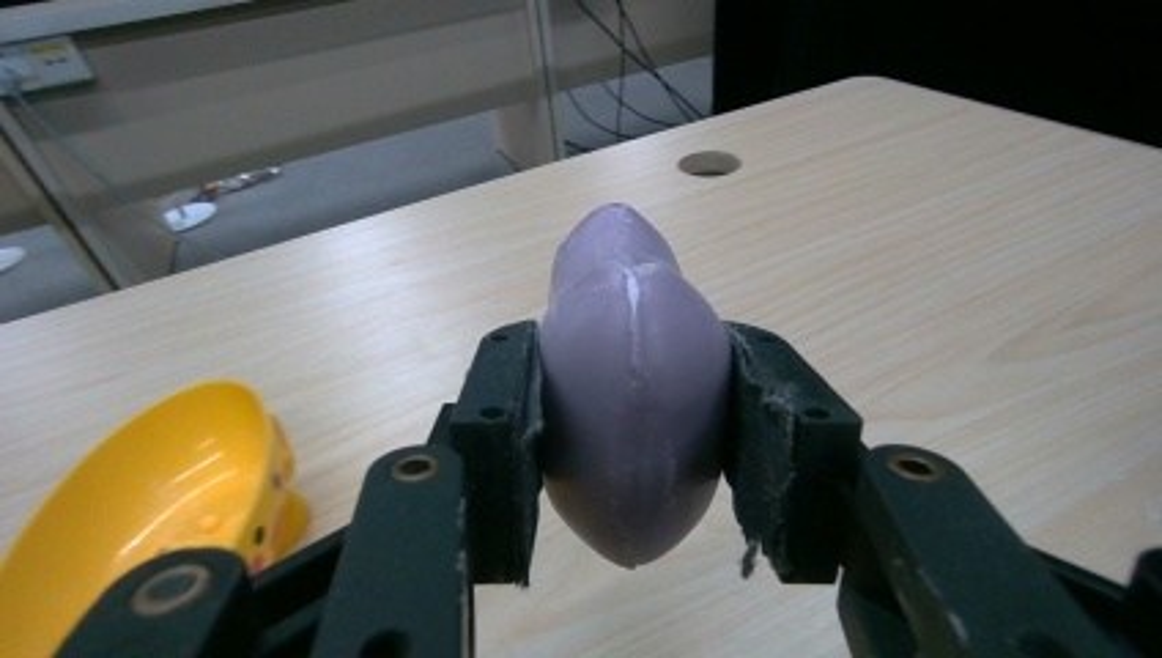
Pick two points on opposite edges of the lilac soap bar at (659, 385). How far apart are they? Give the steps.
Physical size: about 2.7 cm
Endpoints: (546, 385), (727, 385)
Size in pixels = 727 - 546 = 181 px
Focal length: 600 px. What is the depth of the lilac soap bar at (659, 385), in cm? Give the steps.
Depth = focal length * physical size / size in pixels = 600 * 2.7 / 181 = 9.0 cm
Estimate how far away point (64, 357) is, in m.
0.350
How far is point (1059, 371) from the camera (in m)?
0.272
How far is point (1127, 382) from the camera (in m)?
0.264
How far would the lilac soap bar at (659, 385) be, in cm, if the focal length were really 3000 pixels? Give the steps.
Depth = focal length * physical size / size in pixels = 3000 * 2.7 / 181 = 44.8 cm
